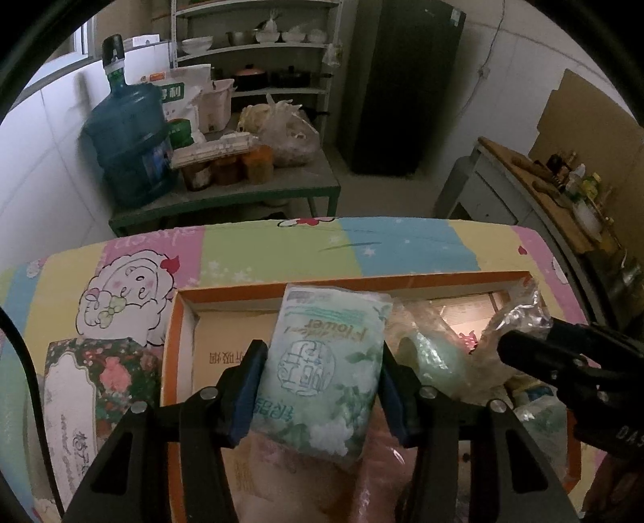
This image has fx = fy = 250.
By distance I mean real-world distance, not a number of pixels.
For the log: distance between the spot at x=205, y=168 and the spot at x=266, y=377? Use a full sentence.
The distance from the spot at x=205, y=168 to the spot at x=266, y=377 is 73.6 cm.
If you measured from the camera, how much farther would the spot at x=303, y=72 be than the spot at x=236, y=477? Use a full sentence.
From the camera, the spot at x=303, y=72 is more distant than the spot at x=236, y=477 by 109.8 cm.
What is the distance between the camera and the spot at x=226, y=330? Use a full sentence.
The distance between the lens and the spot at x=226, y=330 is 15.2 cm.
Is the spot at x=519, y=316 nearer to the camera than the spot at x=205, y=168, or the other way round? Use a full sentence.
When the spot at x=205, y=168 and the spot at x=519, y=316 are compared by distance to the camera, the closer is the spot at x=519, y=316.
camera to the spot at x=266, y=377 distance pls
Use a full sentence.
Judging by eye, the spot at x=266, y=377 is 9.4 cm from the camera.
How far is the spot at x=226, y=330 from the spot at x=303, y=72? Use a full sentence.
Going straight from the spot at x=226, y=330 to the spot at x=303, y=72 covers 176.4 cm.
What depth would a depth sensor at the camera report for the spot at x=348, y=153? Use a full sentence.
The spot at x=348, y=153 appears at a camera distance of 161.4 cm.
